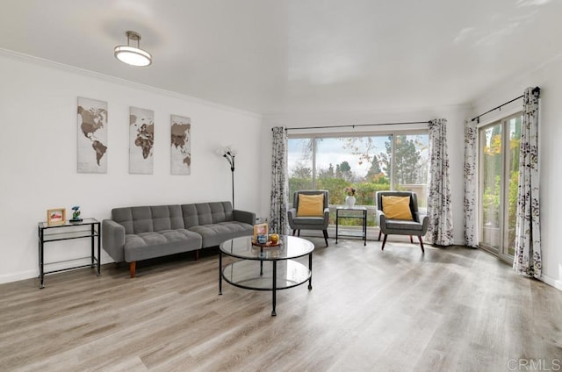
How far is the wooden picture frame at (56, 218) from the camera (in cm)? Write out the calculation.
Endpoints: (46, 217), (65, 217)
Real size ≈ 22.1 cm
Size in pixels = 65 − 46 = 19 px
Focal length ≈ 280 px
Distance = focal length × real size / size in pixels = 280 × 22.1 / 19 = 325.7 cm
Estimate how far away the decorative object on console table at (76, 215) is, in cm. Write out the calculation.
Endpoints: (75, 205), (75, 222)
Real size ≈ 20.4 cm
Size in pixels = 222 − 205 = 17 px
Distance = focal length × real size / size in pixels = 280 × 20.4 / 17 = 336.0 cm
